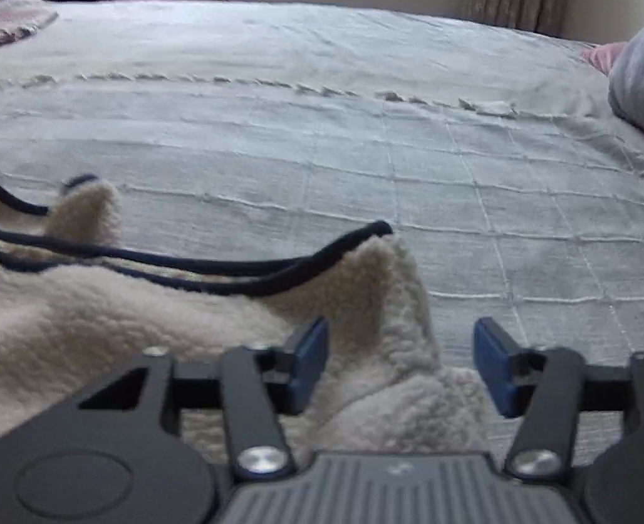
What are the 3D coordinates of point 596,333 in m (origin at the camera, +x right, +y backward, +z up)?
(0.164, -0.245, -0.047)

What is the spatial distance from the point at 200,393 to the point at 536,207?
0.342 metres

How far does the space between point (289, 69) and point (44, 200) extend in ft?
1.276

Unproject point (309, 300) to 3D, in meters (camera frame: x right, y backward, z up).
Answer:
(-0.005, -0.177, -0.015)

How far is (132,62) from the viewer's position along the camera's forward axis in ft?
1.978

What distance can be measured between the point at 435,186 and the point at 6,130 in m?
0.460

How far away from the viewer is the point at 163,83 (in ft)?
1.737

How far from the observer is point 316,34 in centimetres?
77.6

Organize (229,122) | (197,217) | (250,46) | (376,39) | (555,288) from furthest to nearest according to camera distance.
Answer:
(376,39) > (250,46) > (229,122) > (197,217) > (555,288)

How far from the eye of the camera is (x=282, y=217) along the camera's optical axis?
327 millimetres

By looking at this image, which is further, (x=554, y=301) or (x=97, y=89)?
(x=97, y=89)

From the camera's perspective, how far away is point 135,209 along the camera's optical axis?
320 mm

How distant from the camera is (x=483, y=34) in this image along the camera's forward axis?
94.6 cm

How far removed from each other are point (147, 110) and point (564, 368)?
48.5 centimetres

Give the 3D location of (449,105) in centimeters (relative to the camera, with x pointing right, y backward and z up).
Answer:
(15.0, -52.1, 18.8)

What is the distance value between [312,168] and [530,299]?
0.206 metres

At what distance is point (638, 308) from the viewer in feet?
0.852

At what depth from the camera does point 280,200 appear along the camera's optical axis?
1.126ft

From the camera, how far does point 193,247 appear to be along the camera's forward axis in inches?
11.60

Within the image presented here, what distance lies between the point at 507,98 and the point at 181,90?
42.8 cm

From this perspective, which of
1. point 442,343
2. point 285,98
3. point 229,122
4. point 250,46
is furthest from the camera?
point 250,46

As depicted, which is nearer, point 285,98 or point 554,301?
point 554,301

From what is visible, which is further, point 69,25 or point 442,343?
point 69,25
